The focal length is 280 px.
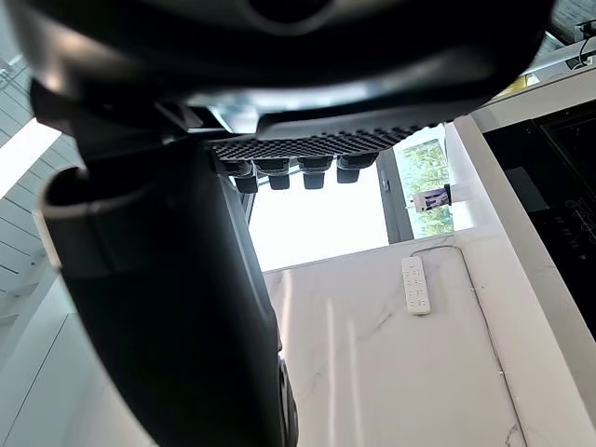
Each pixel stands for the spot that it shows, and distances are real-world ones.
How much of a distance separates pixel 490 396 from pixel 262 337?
96.5 cm

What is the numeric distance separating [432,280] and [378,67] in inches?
43.33

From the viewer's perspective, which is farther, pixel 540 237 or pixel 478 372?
pixel 478 372

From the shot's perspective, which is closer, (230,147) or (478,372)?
(230,147)

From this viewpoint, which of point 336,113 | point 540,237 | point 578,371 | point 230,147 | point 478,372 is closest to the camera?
point 336,113

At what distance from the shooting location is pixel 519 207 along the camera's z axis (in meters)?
0.475

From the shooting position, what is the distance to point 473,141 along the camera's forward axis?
1.944 feet

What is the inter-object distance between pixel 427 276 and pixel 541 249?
25.29 inches

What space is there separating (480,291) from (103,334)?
3.313 feet

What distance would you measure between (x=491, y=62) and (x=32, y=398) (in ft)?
5.521

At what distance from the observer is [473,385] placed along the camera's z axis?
791 millimetres

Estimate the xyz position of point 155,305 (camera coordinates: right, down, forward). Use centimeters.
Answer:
(-2.5, 1.3, 4.7)

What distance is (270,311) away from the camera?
0.079m

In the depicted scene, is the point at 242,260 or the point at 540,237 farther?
the point at 540,237

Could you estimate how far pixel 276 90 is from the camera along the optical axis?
4.8 centimetres

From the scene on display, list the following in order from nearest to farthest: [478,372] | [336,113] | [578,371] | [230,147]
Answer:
[336,113], [230,147], [578,371], [478,372]

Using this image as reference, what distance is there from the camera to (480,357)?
2.691 feet

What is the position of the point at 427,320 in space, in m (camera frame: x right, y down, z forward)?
(0.421, 0.307, 0.949)

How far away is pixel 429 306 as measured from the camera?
0.954 meters

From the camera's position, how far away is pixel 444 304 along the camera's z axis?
0.954 metres

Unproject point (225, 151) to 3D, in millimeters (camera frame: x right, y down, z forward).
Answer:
(-21, -21, 75)

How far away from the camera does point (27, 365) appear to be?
1138 mm
